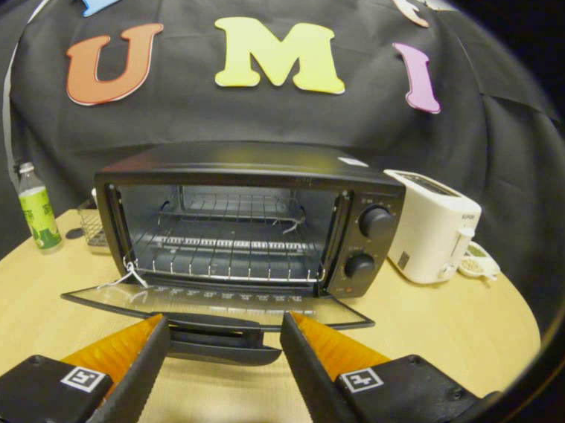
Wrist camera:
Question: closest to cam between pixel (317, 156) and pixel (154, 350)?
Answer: pixel (154, 350)

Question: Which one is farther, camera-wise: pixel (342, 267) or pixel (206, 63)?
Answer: pixel (206, 63)

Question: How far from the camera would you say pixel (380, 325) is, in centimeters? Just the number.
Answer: 26.6

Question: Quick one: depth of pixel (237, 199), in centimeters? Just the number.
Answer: 44.9

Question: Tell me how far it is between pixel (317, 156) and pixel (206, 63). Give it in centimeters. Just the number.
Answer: 44.8

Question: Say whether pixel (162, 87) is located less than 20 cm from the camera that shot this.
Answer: no

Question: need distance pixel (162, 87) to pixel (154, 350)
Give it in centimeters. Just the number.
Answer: 62.9

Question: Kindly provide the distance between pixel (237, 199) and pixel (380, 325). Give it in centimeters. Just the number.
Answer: 34.2

